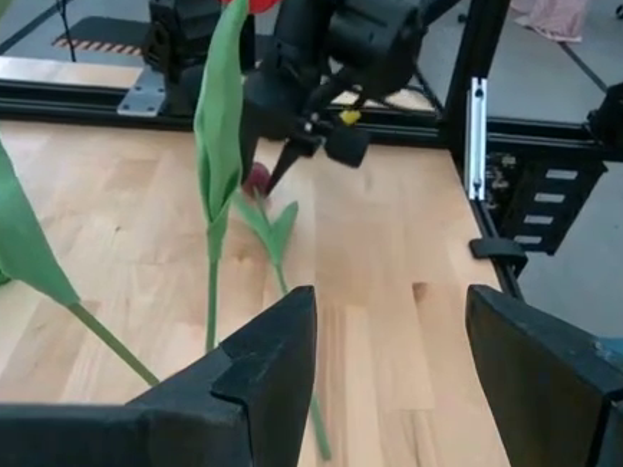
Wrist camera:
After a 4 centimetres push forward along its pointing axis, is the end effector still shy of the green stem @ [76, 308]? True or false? true
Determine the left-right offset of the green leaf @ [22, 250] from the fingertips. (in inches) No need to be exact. left: 5 inches
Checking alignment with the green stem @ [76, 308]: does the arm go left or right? left
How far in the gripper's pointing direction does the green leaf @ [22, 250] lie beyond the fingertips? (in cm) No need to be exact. 6 centimetres
